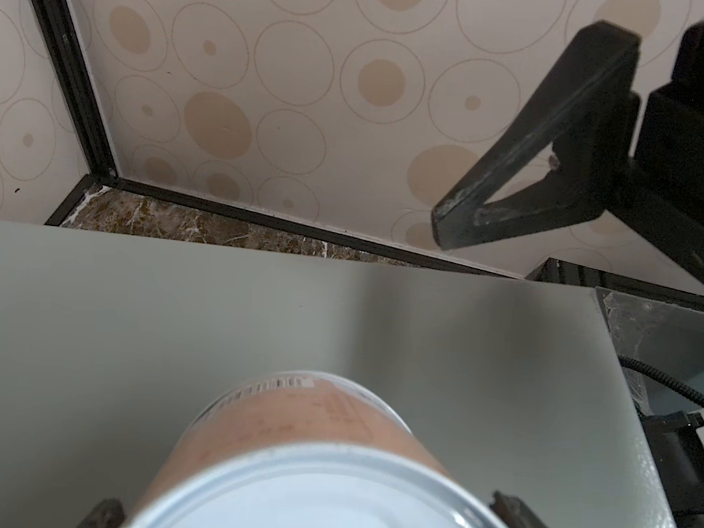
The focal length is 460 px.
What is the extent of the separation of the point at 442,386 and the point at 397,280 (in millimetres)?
47

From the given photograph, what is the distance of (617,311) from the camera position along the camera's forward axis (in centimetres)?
67.8

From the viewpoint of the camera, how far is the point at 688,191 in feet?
0.546

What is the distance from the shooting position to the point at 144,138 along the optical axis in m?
0.711

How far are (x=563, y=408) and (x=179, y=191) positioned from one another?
727 mm

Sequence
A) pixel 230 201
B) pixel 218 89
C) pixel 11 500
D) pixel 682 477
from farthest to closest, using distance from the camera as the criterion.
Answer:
pixel 230 201, pixel 218 89, pixel 682 477, pixel 11 500

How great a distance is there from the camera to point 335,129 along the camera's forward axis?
63.4 cm

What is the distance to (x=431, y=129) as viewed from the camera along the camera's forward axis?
608 mm

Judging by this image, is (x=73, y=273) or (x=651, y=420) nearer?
(x=73, y=273)

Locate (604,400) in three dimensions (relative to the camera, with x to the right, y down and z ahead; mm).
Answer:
(92, 47, 180)

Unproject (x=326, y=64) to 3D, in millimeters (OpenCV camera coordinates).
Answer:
(-34, -231, 570)

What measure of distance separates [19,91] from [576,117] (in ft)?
2.183

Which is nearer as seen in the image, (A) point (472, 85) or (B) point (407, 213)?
(A) point (472, 85)

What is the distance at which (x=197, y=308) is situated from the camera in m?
0.180

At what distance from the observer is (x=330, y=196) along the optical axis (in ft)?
2.373

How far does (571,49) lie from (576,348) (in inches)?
4.11

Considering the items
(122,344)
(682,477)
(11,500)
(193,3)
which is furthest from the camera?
(193,3)

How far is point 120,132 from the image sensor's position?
0.712 m

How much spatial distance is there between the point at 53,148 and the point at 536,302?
0.699 m

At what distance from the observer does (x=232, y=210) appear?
71.3 cm

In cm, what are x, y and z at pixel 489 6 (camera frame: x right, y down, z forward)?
(14.0, -25.1, 49.4)

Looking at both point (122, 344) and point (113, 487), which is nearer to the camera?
point (113, 487)

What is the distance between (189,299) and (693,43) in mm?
189
